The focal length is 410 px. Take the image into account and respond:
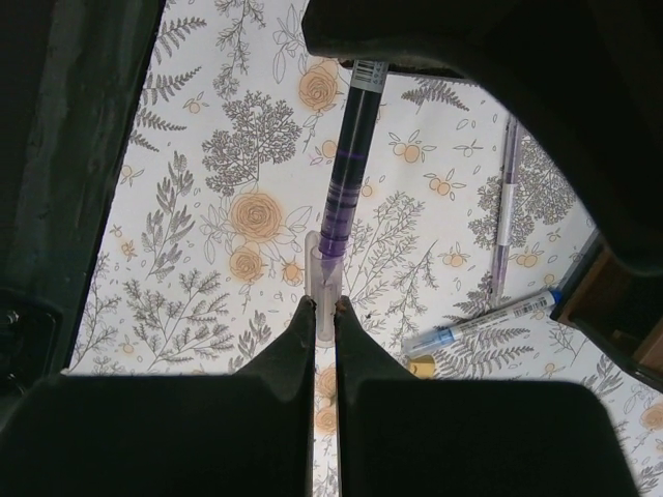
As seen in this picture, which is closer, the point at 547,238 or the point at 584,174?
the point at 584,174

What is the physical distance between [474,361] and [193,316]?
251mm

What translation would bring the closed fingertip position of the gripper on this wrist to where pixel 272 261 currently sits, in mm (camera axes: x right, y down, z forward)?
(-47, -12, 183)

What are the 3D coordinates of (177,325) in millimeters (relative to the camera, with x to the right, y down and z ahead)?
(-134, 63, 354)

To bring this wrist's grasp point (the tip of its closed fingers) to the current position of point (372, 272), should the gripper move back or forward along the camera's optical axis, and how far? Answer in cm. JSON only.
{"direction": "forward", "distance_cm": 18.5}

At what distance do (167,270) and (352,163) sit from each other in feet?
0.864

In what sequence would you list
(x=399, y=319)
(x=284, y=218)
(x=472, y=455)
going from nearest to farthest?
(x=472, y=455)
(x=284, y=218)
(x=399, y=319)

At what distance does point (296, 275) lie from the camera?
0.336 meters

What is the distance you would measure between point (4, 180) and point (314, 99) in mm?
248

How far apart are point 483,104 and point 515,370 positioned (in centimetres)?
23.2

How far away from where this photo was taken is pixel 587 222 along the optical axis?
31.8 cm

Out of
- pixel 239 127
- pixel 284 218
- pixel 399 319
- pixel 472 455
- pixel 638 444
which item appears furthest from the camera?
pixel 638 444

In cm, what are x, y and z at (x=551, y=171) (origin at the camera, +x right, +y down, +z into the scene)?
(16.6, -6.2, 30.6)

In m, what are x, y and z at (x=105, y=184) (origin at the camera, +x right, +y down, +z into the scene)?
(-0.176, -0.053, 0.313)

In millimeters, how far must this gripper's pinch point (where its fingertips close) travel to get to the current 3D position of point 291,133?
185

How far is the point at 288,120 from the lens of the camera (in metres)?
0.295

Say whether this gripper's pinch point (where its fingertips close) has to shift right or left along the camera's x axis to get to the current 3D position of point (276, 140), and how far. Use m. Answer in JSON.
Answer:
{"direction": "left", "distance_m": 0.040}

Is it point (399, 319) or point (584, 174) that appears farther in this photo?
point (399, 319)

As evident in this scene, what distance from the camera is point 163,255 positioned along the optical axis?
13.05 inches

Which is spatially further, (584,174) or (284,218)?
(284,218)

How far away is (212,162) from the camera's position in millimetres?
306

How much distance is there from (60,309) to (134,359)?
76mm

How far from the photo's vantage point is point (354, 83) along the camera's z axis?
111 millimetres

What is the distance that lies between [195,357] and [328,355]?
12.0 cm

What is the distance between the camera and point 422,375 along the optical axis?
353 millimetres

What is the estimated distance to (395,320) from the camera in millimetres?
349

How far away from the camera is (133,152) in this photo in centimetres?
30.4
